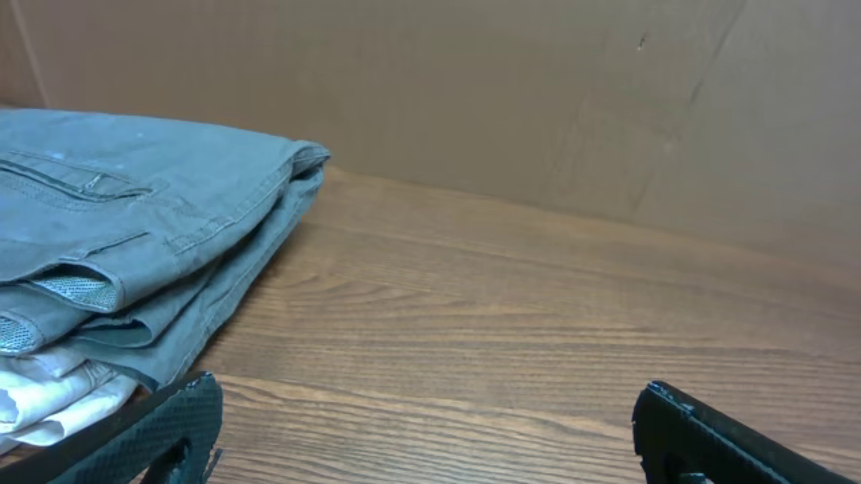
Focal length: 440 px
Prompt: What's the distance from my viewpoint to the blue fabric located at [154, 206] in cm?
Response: 27.8 centimeters, roughly.

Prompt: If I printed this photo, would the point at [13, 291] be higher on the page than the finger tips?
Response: Yes.

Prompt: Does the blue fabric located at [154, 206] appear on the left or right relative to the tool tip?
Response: Hmm, left.

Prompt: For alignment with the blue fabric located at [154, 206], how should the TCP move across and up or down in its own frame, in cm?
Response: It's 17.8 centimeters left and 2.8 centimeters down.

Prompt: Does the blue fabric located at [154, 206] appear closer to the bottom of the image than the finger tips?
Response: No.

